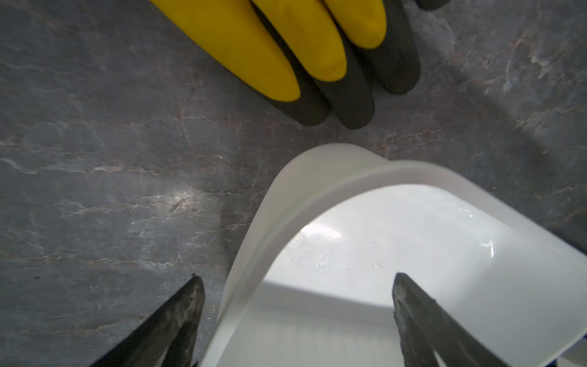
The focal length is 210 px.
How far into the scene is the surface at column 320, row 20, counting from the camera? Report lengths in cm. ~7.3 centimetres.
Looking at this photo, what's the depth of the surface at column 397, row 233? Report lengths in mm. ~151 millimetres.
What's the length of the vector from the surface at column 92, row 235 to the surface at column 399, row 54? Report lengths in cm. ~17.9 centimetres.
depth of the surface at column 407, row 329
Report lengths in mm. ~86 millimetres.
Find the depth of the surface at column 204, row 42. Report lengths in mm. ~77 millimetres.
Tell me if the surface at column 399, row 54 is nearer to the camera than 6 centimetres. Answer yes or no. No.
